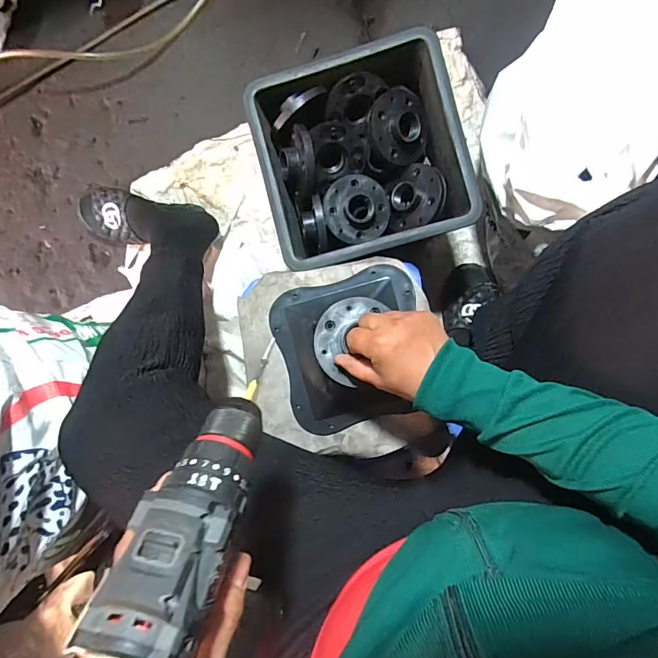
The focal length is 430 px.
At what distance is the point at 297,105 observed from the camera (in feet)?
1.817

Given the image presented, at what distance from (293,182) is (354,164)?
97 millimetres

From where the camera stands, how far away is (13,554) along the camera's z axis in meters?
0.512

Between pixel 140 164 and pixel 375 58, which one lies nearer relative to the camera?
pixel 375 58

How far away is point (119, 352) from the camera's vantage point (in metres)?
0.499

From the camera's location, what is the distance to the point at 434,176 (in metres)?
0.584

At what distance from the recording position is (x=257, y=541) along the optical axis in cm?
41.1

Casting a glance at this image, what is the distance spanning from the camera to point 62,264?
84.8 cm

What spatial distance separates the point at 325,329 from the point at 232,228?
1.350 feet

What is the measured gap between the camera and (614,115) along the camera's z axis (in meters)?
0.492

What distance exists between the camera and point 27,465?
483mm

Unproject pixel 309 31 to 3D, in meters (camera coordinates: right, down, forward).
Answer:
(-0.037, -0.556, 0.800)

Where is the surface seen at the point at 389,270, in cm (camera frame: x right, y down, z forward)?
(7.4, -7.2, 52.8)

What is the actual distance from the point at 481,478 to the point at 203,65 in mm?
863

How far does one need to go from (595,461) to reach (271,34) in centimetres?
87.1

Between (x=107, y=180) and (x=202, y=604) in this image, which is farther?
(x=107, y=180)

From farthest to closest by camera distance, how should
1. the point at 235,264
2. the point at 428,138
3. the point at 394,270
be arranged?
the point at 235,264, the point at 428,138, the point at 394,270

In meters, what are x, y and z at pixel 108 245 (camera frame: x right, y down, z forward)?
(-0.432, -0.164, 0.839)

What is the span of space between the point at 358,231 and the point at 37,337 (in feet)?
1.480

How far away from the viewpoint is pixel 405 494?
1.461 feet

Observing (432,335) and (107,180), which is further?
(107,180)

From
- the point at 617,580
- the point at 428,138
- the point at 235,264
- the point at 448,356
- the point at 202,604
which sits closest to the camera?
the point at 202,604

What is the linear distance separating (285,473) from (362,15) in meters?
0.834
